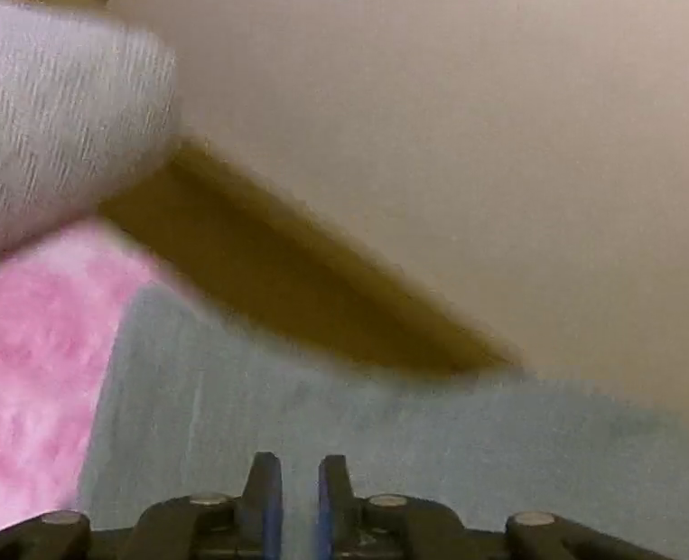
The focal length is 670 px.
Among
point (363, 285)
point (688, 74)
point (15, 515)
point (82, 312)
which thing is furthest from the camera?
point (363, 285)

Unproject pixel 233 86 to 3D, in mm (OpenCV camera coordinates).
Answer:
(-248, -442, 1487)

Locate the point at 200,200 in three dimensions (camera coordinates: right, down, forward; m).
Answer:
(-0.341, -0.193, 1.594)

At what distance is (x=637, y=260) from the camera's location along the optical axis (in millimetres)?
1115

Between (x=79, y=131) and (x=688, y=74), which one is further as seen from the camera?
(x=688, y=74)

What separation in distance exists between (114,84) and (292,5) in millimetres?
879

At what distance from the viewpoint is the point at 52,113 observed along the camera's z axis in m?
0.468

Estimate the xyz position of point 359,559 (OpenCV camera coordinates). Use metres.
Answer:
(0.003, 0.041, 0.093)

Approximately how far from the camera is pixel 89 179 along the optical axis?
50.7 cm

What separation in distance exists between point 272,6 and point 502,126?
1.785ft

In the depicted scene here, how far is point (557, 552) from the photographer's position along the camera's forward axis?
8.3 centimetres

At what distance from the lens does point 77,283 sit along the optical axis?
0.475 metres

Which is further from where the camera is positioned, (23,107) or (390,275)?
(390,275)

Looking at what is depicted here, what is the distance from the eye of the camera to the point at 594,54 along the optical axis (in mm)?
1020

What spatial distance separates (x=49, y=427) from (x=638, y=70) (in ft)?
3.254

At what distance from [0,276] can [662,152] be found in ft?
3.225

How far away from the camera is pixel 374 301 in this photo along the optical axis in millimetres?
1477

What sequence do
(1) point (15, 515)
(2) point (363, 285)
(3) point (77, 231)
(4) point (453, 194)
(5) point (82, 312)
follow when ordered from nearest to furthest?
(1) point (15, 515) < (5) point (82, 312) < (3) point (77, 231) < (4) point (453, 194) < (2) point (363, 285)

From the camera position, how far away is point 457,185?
1269 millimetres

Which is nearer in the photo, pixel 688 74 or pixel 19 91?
pixel 19 91

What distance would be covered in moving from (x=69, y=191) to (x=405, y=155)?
90.3 centimetres

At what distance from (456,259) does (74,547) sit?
1.283 m

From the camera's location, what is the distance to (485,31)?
1.109 metres
